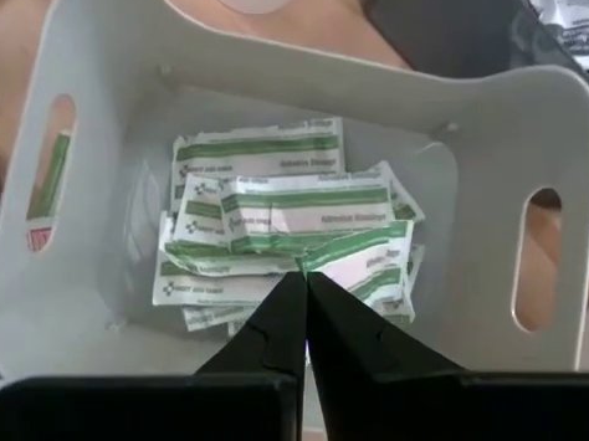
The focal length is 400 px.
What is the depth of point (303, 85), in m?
0.18
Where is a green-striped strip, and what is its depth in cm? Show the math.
Location: (319, 143)
Opposite edges: (177, 153), (340, 140)
Apparent size = sqrt((340 - 177)^2 + (153 - 140)^2) = 164 px
Physical size: about 8.1 cm
Distance from the camera = focal length * physical size / apparent size = 400 * 8.1 / 164 = 19.8 cm
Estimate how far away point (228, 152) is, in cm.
19.8
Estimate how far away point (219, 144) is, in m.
0.20
